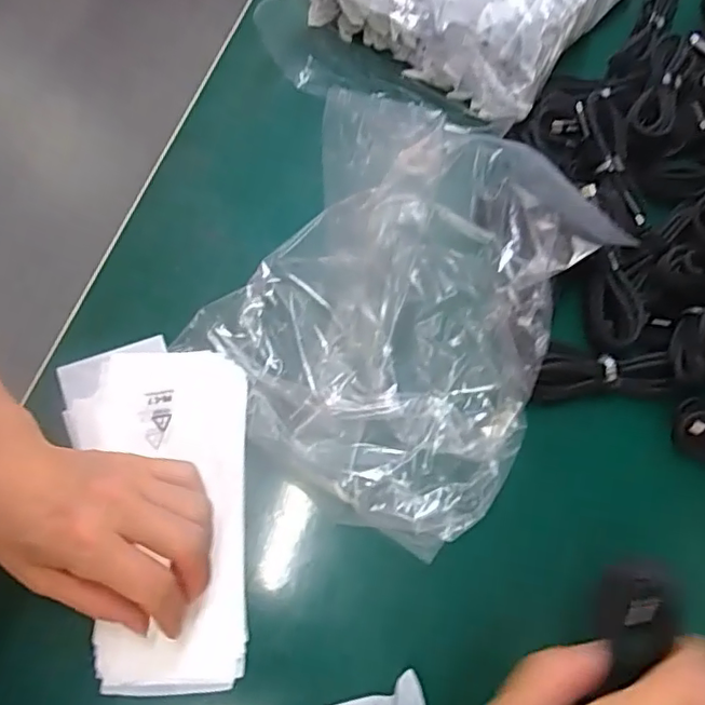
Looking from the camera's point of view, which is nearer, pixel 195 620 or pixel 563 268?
pixel 195 620

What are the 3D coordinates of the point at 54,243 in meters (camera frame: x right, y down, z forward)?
(-1.029, -0.375, 2.079)

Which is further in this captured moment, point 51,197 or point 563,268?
point 51,197

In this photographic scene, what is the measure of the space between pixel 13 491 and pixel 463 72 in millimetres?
406

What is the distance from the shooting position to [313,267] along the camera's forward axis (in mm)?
402

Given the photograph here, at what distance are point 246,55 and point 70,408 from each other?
30.1 centimetres

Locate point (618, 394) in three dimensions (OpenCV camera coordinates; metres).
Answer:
(0.168, 0.027, 0.386)

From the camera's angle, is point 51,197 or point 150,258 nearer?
point 150,258

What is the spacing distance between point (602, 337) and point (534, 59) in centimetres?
20.0

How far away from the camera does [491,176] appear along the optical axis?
354 mm

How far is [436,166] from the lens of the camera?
355 millimetres

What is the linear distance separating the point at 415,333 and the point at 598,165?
0.559 feet

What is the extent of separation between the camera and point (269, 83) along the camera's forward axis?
1.580 ft

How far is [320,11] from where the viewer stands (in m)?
0.484

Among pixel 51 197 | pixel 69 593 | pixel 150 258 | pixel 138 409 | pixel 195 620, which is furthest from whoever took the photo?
pixel 51 197

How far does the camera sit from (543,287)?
0.393 m

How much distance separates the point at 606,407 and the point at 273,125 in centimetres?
31.9

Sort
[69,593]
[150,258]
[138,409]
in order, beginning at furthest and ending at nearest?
[150,258] > [138,409] > [69,593]

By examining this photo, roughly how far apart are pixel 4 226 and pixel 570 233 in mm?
2119

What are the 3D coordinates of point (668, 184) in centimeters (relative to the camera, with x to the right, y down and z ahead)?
(22.9, -12.2, 44.5)

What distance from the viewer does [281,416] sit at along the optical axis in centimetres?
37.0

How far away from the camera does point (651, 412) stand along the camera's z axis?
0.380 metres

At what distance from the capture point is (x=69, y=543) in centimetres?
26.5
